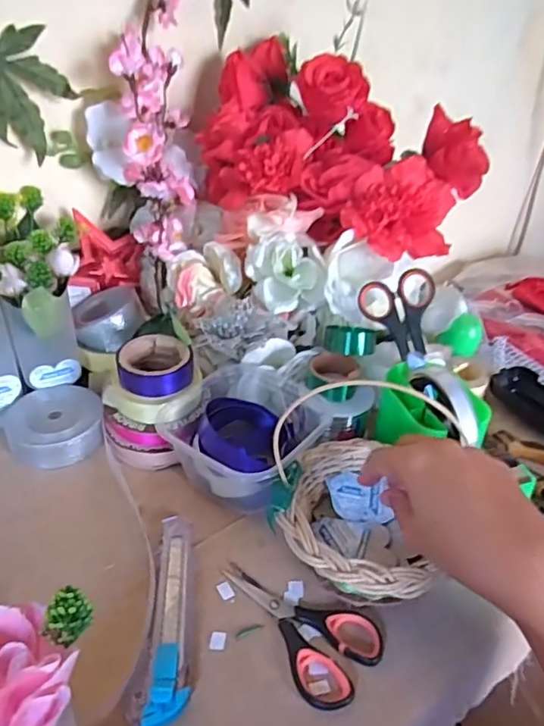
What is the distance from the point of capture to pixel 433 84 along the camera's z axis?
851 millimetres

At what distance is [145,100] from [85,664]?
17.57 inches

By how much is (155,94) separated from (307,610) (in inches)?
17.61

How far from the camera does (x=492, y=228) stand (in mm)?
1223

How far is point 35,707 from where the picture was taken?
0.731ft

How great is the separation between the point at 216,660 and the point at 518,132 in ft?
3.609

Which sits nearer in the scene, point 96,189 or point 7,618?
point 7,618

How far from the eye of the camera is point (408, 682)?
1.159 feet

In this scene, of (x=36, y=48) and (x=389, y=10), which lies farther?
(x=389, y=10)

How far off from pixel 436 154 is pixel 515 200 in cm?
77.8

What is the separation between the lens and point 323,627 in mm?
372

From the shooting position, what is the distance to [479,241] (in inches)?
48.16

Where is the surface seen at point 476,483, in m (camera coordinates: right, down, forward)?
(0.113, 0.067, 0.313)

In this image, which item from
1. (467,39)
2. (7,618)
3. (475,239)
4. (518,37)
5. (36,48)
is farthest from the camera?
(475,239)

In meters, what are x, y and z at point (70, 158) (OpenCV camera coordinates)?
(-0.197, -0.199, 0.553)

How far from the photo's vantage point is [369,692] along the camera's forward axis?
34.4cm

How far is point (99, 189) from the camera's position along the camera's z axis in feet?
1.913

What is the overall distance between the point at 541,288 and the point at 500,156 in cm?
29.3

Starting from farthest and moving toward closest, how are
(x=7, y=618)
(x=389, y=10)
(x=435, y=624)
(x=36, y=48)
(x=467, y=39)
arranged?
(x=467, y=39) > (x=389, y=10) > (x=36, y=48) > (x=435, y=624) > (x=7, y=618)

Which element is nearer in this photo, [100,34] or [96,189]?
[100,34]

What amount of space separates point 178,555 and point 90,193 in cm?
37.3

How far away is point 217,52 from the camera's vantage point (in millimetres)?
596

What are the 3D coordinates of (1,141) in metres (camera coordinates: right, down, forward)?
(-0.240, -0.197, 0.504)
